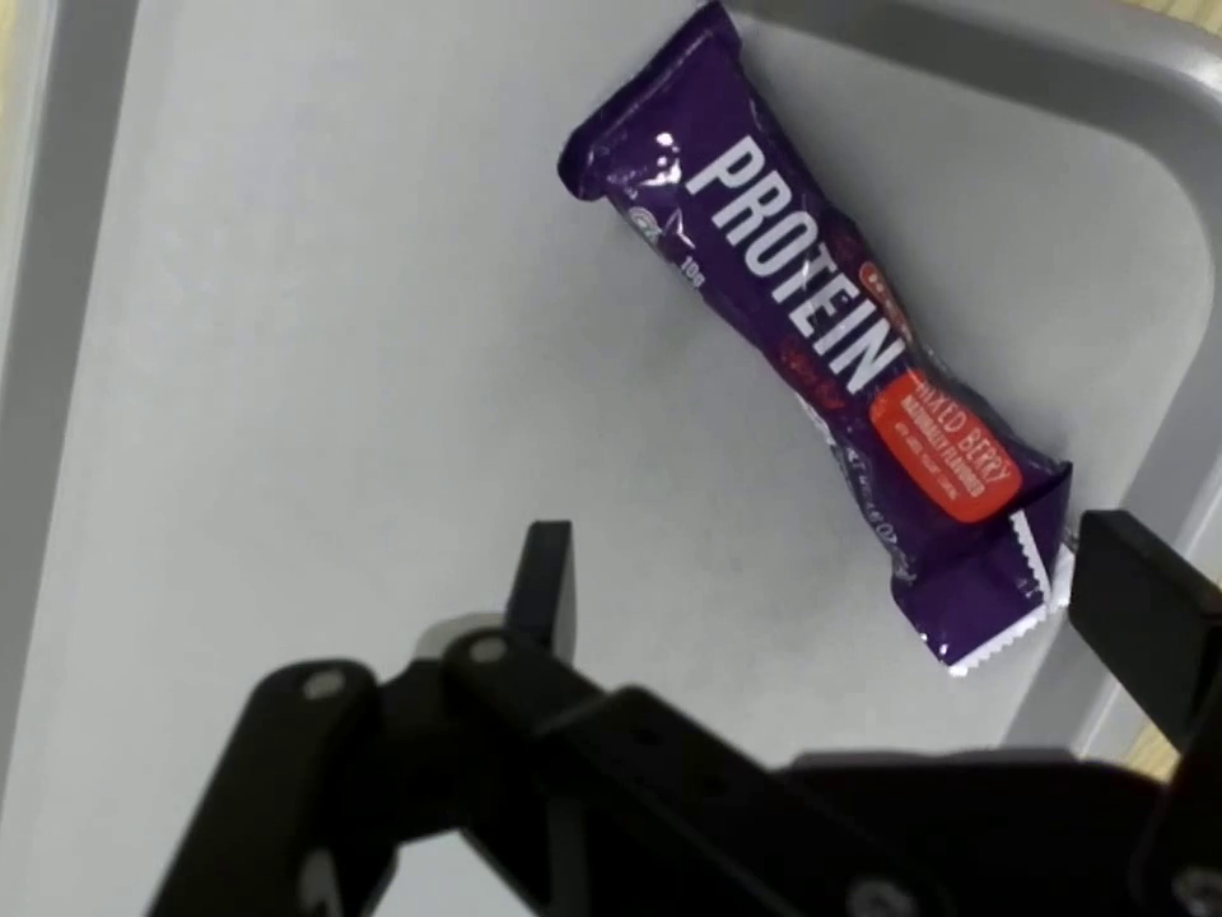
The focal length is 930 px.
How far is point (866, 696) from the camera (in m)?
0.236
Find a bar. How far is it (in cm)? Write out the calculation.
Pixel: (812, 339)
Edges: (631, 79), (1034, 622)
Size in pixels = √((1034 - 631)² + (622 - 79)²) = 676 px
True size ≈ 14.7 cm
Distance from the camera = focal length · true size / size in pixels = 930 · 14.7 / 676 = 20.2 cm
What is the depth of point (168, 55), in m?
0.235
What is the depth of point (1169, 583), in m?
0.129
